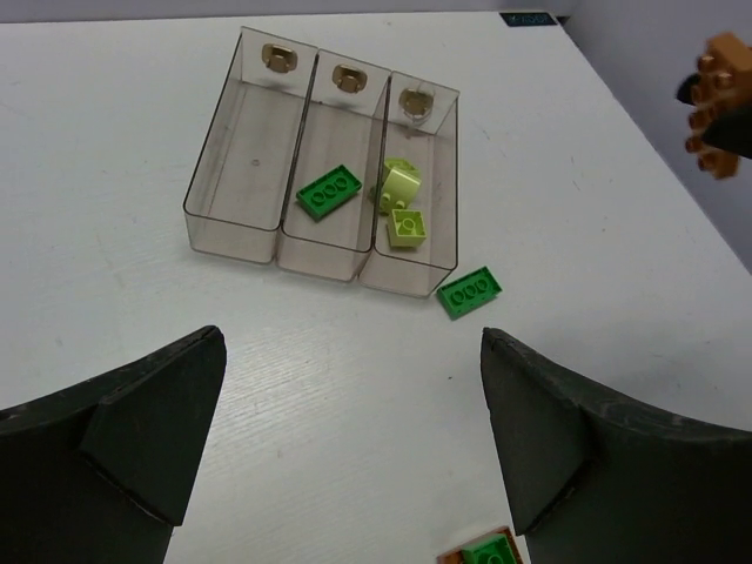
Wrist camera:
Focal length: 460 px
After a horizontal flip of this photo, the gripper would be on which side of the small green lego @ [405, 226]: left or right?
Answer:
right
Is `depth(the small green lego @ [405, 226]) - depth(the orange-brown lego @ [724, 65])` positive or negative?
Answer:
positive
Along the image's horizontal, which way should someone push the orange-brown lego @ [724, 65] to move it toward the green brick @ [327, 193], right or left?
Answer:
left
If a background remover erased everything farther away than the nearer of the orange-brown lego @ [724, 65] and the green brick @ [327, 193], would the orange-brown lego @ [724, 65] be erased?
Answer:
no
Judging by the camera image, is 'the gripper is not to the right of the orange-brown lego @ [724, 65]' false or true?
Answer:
true
